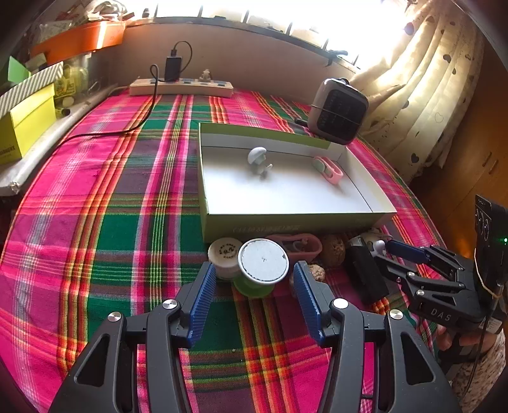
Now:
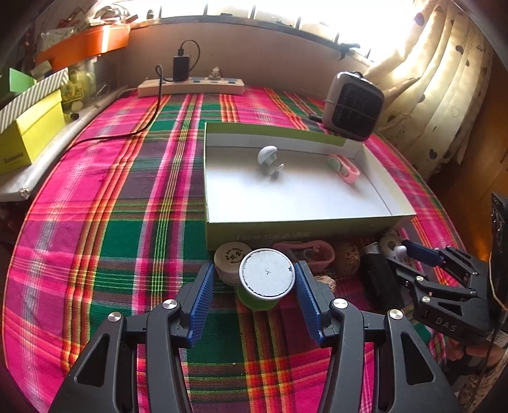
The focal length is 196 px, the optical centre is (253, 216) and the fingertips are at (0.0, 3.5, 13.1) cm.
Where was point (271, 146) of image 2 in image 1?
[260, 148]
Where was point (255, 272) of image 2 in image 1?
[252, 259]
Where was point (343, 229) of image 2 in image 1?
[330, 223]
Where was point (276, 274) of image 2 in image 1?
[271, 261]
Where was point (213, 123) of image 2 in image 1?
[206, 124]
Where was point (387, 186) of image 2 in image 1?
[369, 187]
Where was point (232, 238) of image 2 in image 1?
[228, 231]
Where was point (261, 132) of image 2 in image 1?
[251, 134]
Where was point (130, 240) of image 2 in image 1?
[127, 233]
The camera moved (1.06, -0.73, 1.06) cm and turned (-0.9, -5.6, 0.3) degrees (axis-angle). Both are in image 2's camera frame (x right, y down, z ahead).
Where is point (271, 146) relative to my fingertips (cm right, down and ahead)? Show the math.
In image 1: (260, 148)
Lens distortion: small
Corrected for the turn = (260, 148) rotated by (0.9, 5.6, -0.3) degrees = (279, 144)
Shift in x = 279 - 271 = 8 px, too small to triangulate
Depth ≈ 20.9 cm
Right of the camera ≈ 1.9 cm
Down from the camera ≈ -7.7 cm
Offset = (right, down, depth) - fingertips = (1.9, -7.7, 20.9) - (0.0, 3.5, 13.1) = (1.9, -11.2, 7.8) cm
Would the fingertips close on that exact spot? no
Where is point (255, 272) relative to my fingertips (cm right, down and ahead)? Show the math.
In image 1: (252, 259)
Lens distortion: small
Corrected for the turn = (252, 259) rotated by (0.9, 5.6, -0.3) degrees = (271, 256)
Shift in x = 271 - 255 = 16 px
Pixels from centre = 271 - 253 = 18 px
Depth = (focal length · move right - pixels from centre · move ahead) / shift = (196 · 1.06 - 18 · 1.06) / 16 = (207.76 - 19.08) / 16 = 188.68 / 16 = 11.8 cm
Right of the camera = (x - centre x) · depth / focal length = (255 - 253) · 11.8 / 196 = 0.1 cm
Down from the camera = (y - centre y) · depth / focal length = (272 - 216) · 11.8 / 196 = 3.4 cm
Offset = (right, down, depth) - fingertips = (0.1, 3.4, 11.8) - (0.0, 3.5, 13.1) = (0.1, -0.1, -1.3) cm
Would the fingertips close on that exact spot? yes
